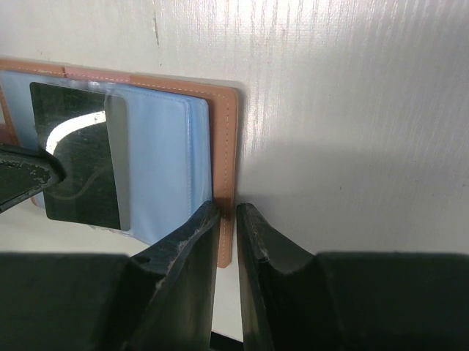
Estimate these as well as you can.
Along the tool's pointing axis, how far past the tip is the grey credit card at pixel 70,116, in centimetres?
4.1 cm
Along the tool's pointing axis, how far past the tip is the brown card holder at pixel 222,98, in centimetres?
2.6 cm
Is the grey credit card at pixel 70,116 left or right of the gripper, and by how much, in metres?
Left: 0.085 m
